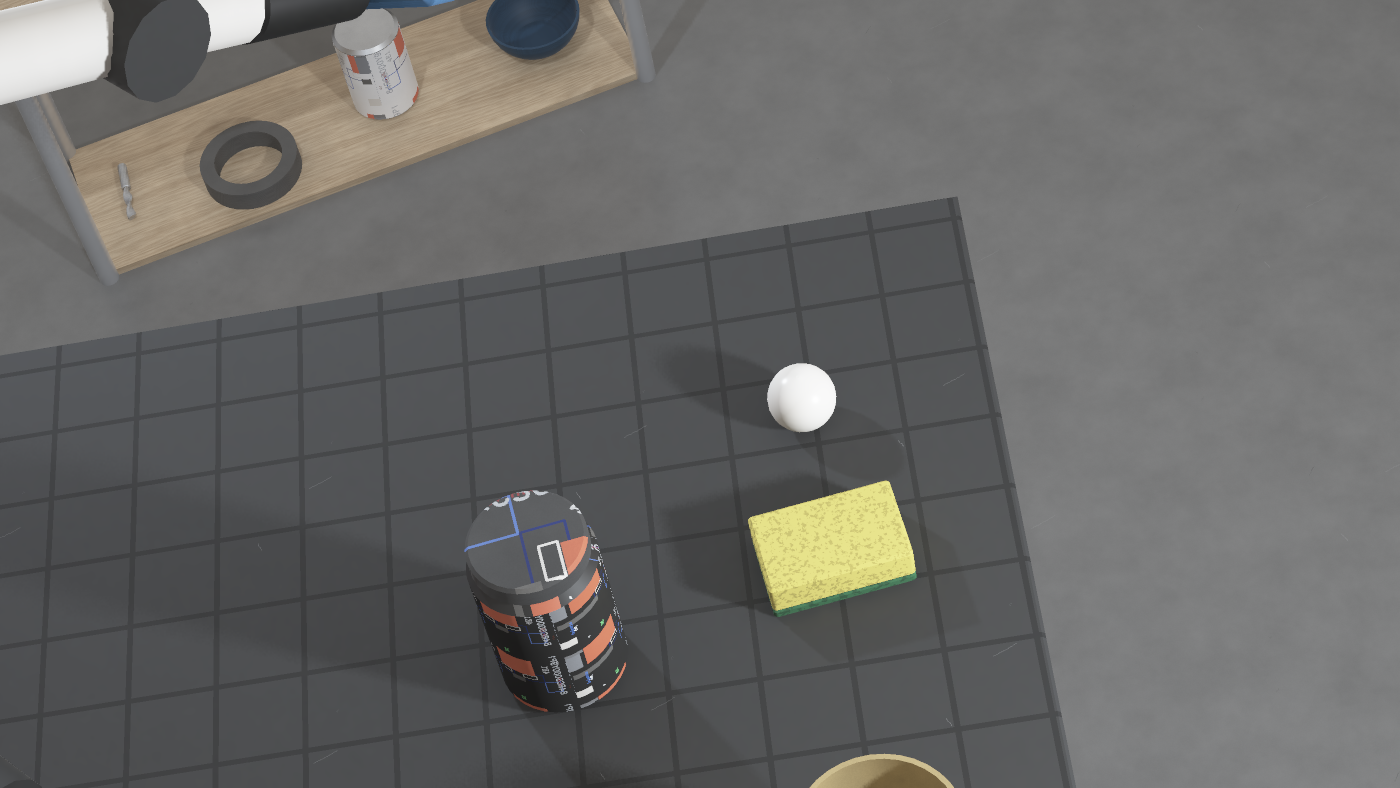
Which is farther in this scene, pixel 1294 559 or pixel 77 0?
pixel 1294 559

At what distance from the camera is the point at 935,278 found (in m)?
1.86

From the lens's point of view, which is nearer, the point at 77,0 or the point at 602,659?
the point at 77,0

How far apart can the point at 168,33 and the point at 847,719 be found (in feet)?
1.91

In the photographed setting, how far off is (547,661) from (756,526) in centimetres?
15.8

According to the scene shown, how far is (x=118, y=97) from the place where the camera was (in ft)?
10.98

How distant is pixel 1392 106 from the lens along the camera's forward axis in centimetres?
307.2

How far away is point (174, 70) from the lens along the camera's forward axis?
4.429 feet

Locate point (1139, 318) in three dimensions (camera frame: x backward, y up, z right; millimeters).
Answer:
(-2951, 76, 440)

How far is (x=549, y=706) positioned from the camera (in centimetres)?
168.9

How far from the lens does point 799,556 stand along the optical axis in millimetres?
1708

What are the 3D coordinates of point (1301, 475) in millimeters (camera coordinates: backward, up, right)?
(-2809, -78, 573)

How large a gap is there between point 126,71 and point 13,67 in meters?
0.06

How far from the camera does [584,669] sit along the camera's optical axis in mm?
1666

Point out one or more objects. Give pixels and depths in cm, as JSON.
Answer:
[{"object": "jar", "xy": [545, 601], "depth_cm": 161.3}, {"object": "ball", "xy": [801, 397], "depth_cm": 176.7}]

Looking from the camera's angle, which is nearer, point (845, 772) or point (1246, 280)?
point (845, 772)

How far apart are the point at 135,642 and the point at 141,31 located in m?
0.56

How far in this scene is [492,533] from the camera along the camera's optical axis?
162.7 centimetres
